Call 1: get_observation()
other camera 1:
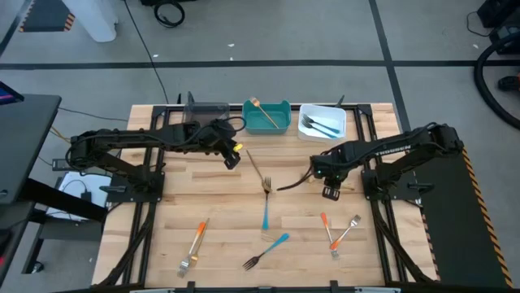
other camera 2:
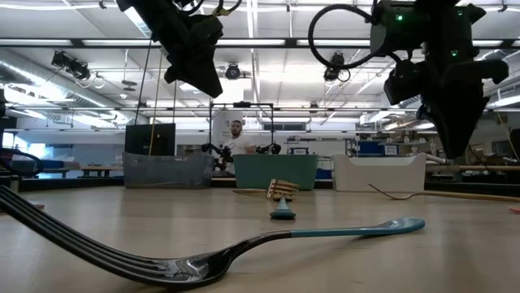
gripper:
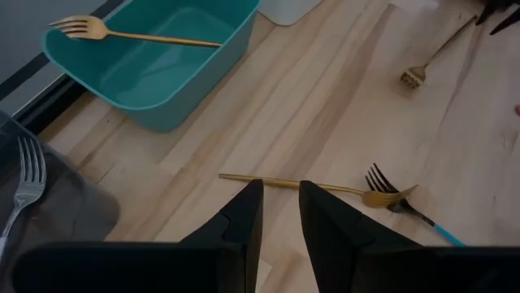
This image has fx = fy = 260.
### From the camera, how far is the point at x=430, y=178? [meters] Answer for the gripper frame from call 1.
0.308 m

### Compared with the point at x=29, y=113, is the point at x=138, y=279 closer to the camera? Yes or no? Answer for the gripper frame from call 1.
Yes

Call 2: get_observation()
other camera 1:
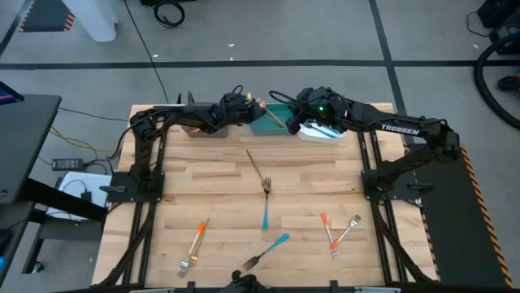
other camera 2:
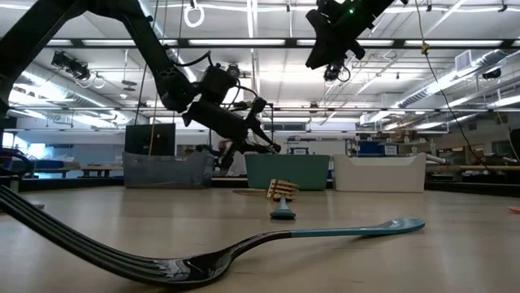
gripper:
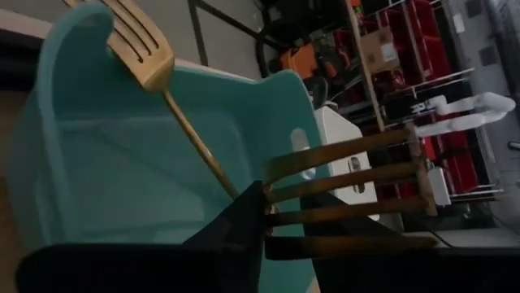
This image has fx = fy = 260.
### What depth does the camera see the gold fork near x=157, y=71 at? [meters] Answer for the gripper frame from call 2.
0.127 m

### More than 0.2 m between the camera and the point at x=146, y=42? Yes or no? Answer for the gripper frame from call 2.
No

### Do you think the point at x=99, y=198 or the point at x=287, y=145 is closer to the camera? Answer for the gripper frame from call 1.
The point at x=99, y=198

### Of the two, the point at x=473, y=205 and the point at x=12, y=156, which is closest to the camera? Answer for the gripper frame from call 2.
The point at x=12, y=156

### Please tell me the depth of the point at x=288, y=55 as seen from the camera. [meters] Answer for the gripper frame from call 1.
0.356 m

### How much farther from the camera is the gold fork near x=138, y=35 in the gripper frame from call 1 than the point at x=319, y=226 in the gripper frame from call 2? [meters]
0.223 m

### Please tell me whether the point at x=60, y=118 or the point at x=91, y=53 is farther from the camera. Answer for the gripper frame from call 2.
The point at x=60, y=118

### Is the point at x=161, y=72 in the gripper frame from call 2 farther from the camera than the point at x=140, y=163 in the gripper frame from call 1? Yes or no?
No

